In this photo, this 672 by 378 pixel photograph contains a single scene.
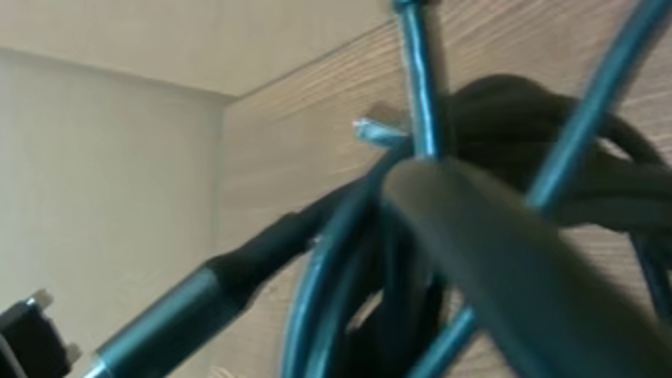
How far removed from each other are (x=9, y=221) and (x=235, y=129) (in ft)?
1.064

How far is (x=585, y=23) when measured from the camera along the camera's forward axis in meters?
0.417

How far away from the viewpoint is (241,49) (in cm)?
70.5

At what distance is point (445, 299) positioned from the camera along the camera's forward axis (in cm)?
8.9

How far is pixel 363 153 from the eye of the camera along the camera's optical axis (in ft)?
2.038

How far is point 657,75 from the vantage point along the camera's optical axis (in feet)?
1.216

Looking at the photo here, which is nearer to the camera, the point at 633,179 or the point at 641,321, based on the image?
the point at 641,321

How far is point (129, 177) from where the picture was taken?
89.4 centimetres

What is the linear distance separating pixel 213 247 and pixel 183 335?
87.7 centimetres

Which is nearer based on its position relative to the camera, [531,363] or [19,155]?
[531,363]

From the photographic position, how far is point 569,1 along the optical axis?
42.9 cm

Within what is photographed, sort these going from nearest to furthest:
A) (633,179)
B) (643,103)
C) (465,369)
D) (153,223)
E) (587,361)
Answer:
(587,361)
(633,179)
(643,103)
(465,369)
(153,223)

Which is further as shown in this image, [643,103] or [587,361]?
[643,103]

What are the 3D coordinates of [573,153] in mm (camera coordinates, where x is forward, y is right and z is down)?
(89, 31, -5)

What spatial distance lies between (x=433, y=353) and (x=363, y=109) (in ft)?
1.808

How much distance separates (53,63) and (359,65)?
448 millimetres

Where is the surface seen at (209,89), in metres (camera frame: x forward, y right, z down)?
(0.867, -0.170, -0.132)

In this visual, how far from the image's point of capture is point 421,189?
0.073m

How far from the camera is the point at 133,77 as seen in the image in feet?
2.954

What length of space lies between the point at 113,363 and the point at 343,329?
0.112 ft

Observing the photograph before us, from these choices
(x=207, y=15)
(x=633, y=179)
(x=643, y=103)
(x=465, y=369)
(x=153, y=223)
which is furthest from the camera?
(x=153, y=223)

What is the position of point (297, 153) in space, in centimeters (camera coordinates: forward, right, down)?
(74.1, -4.6, -4.0)

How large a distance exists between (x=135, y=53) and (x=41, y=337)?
25.27 inches
